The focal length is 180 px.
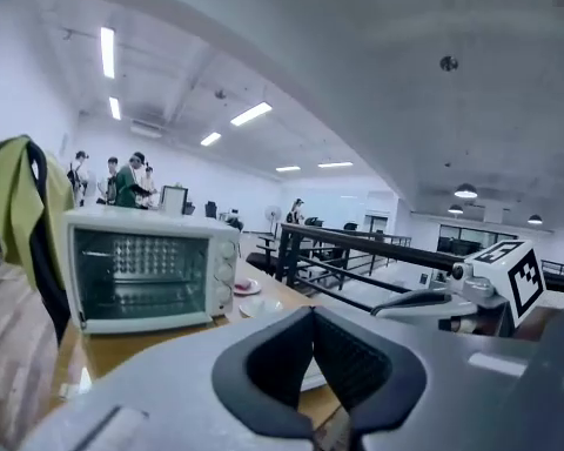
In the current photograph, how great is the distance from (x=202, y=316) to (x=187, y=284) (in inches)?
3.86

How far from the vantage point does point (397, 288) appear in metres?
0.842

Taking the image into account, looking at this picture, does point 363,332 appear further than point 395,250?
No

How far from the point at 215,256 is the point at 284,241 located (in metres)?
1.067

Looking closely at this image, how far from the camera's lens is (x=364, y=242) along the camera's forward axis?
983 millimetres

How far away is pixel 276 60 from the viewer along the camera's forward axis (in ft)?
3.431

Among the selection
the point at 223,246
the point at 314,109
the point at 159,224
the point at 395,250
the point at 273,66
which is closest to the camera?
the point at 159,224

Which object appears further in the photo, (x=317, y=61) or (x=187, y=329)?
(x=317, y=61)

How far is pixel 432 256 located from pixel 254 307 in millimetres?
865

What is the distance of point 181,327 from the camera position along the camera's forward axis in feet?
1.374

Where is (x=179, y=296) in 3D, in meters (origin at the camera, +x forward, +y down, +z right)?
(0.468, 0.201, -0.298)

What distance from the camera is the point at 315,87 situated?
52.54 inches

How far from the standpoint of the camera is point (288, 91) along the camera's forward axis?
1358mm

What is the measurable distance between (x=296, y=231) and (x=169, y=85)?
13.149ft

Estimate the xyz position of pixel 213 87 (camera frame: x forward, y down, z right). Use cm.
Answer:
(292.0, -267.8, -143.8)

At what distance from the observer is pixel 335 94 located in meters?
1.465

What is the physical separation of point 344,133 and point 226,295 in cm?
216.0

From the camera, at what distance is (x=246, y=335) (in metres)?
0.072

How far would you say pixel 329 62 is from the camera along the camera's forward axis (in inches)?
47.82

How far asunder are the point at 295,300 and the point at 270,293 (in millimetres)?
115

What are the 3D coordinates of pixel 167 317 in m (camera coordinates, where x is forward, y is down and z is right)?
(0.408, 0.239, -0.306)

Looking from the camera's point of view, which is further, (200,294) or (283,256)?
(283,256)

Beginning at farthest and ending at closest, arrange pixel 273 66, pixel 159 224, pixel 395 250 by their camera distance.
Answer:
pixel 273 66
pixel 395 250
pixel 159 224
